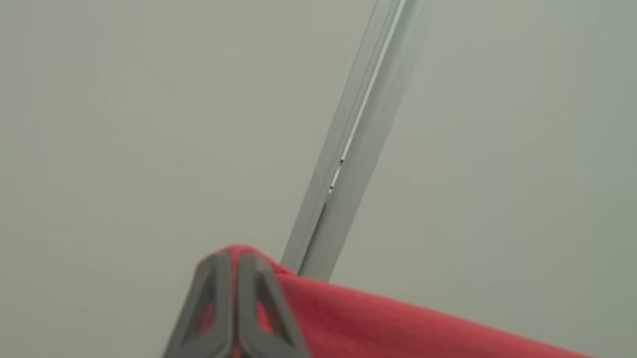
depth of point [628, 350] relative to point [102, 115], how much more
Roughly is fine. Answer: I'd say 406 mm.
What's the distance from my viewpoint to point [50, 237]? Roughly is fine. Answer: 486 mm or so.
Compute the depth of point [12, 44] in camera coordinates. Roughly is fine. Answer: Somewhere near 449 mm.
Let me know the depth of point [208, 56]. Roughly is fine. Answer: Close to 531 mm.
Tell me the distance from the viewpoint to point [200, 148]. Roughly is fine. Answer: Around 543 mm.
